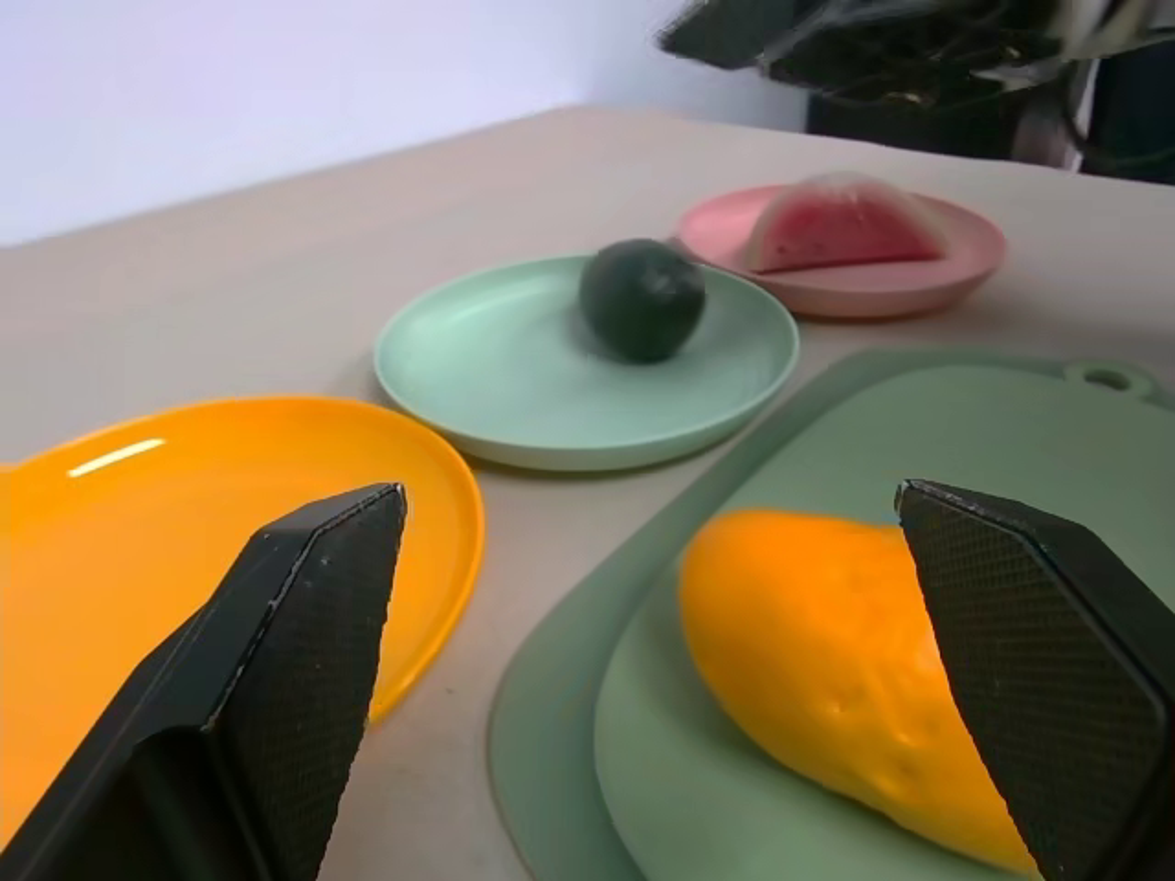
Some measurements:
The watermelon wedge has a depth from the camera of 38.5 centimetres.
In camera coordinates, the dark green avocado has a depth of 32.1 centimetres.
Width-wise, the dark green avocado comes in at 5.9 centimetres.
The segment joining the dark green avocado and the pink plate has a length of 20.2 centimetres.
